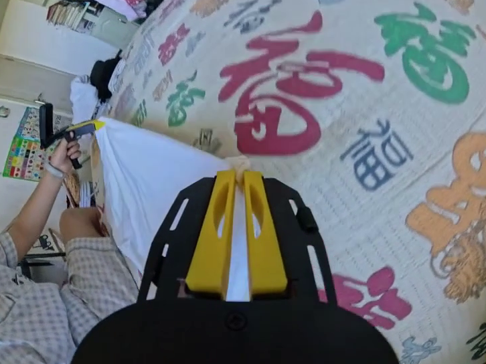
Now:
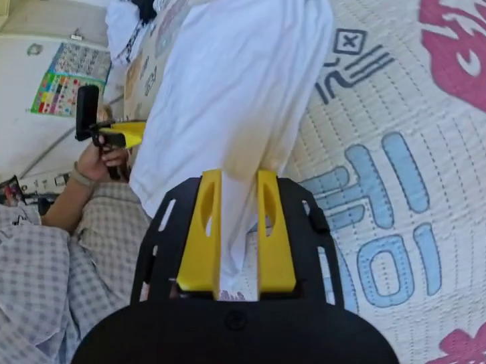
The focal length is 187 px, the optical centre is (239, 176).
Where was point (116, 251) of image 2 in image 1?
[100, 290]
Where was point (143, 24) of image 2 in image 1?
[101, 103]
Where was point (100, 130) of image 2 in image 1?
moved
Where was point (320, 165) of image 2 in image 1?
hidden
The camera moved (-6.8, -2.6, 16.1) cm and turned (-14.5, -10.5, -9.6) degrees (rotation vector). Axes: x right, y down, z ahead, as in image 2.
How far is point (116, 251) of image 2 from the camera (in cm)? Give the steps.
Match in image 1: (100, 290)
Lens distortion: too large to triangulate
Estimated depth ≈ 33.5 cm
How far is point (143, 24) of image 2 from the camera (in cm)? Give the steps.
Match in image 1: (101, 103)
Lens distortion: too large to triangulate
Estimated depth ≈ 54.4 cm
